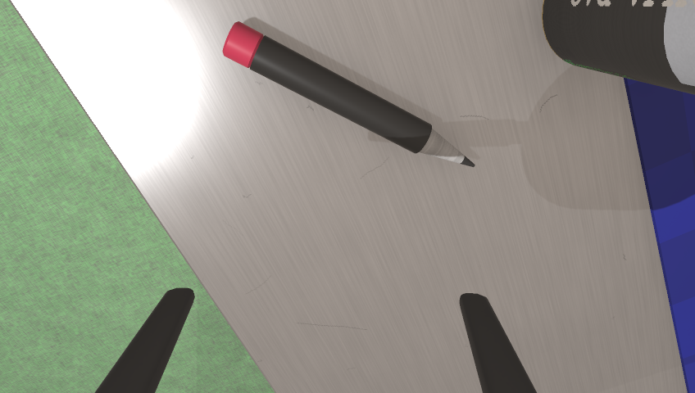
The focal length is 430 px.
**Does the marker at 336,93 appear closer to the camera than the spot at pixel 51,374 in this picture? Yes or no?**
Yes.

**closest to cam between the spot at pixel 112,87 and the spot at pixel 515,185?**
The spot at pixel 112,87.

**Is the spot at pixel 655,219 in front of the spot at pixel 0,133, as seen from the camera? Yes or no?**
Yes.

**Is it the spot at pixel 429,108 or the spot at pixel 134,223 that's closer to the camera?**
The spot at pixel 429,108.

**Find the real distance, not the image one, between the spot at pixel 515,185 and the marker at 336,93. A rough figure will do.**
Approximately 11 centimetres.

